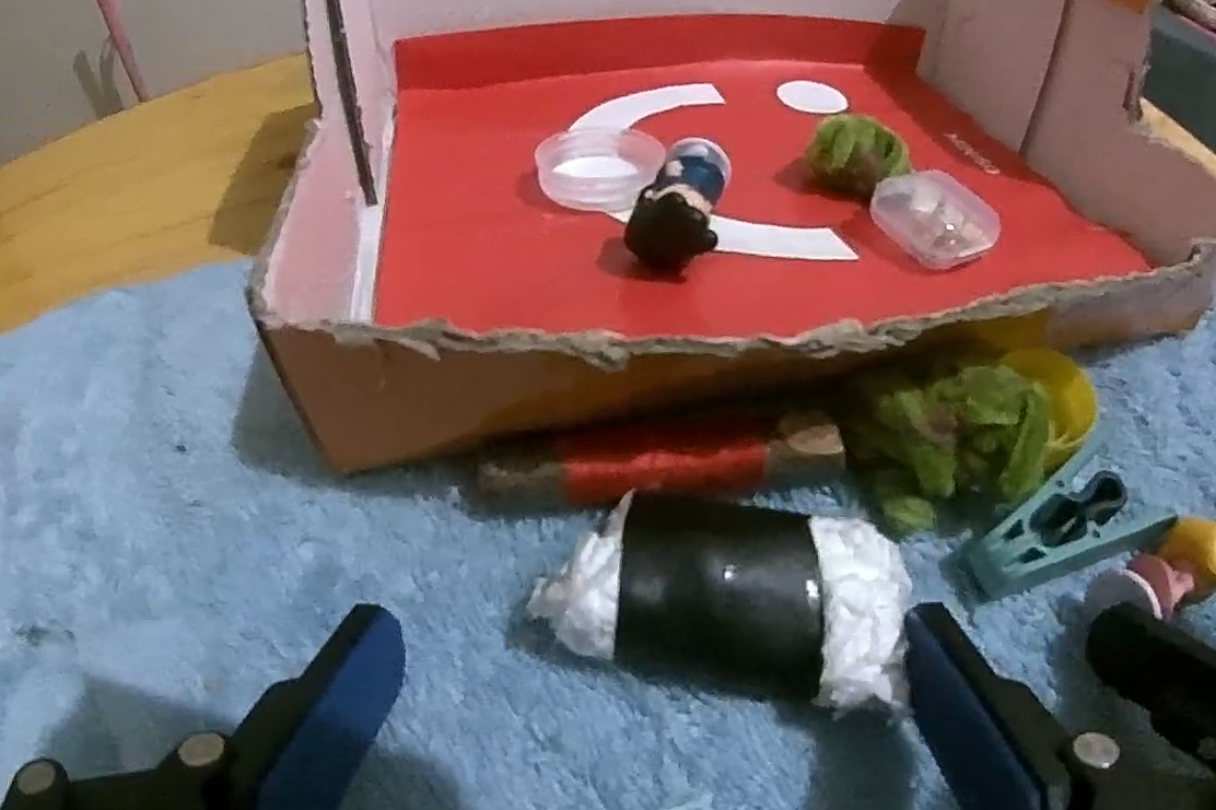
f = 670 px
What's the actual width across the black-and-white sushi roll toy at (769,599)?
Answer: 0.030 meters
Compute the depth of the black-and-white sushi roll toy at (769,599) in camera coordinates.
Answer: 0.106 meters
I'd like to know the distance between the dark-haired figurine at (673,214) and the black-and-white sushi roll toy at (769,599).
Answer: 0.099 meters
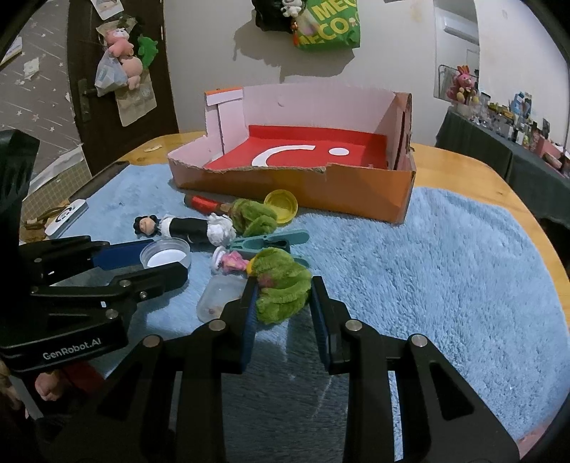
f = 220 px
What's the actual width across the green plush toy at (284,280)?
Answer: 0.026 meters
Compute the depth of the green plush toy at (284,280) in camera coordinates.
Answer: 0.106 meters
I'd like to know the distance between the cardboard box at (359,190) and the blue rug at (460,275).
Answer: 0.113 meters
